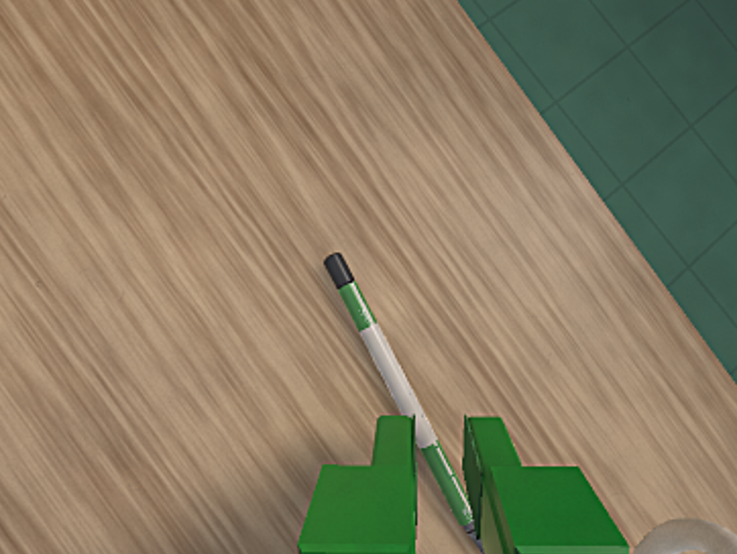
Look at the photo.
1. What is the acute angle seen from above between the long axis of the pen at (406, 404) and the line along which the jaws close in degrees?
62
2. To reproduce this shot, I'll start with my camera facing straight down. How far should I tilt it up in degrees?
9
